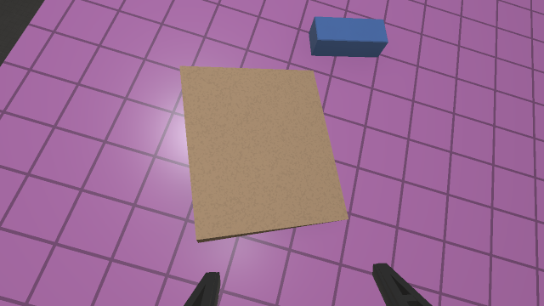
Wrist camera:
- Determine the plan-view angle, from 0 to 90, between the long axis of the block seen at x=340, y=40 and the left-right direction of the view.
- 4 deg.
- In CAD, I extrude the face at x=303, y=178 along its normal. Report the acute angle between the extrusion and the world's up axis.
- 10 deg.
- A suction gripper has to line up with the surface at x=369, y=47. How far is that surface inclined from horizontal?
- 90 deg.
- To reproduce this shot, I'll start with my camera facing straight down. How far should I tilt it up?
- 21 deg.
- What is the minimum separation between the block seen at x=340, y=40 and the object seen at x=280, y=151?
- 18 millimetres.
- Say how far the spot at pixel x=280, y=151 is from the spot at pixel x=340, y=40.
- 131 millimetres.
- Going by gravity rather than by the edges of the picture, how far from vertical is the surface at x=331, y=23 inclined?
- 90 deg.
